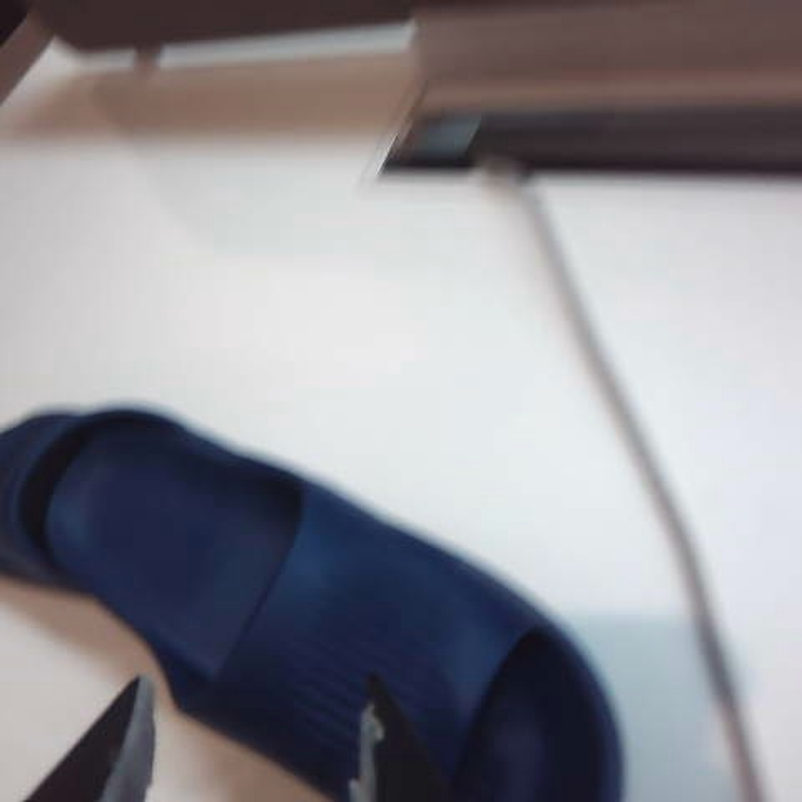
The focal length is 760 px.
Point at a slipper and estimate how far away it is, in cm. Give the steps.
Location: (271, 593)
Opposite edges: (225, 732), (357, 508)
Apparent size = √((357 − 225)² + (732 − 508)²) = 260 px
Actual size ≈ 9.4 cm
Depth = focal length × actual size ÷ apparent size = 760 × 9.4 ÷ 260 = 27.5 cm
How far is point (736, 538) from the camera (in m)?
0.312
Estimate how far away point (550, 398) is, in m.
0.383
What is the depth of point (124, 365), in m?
0.528
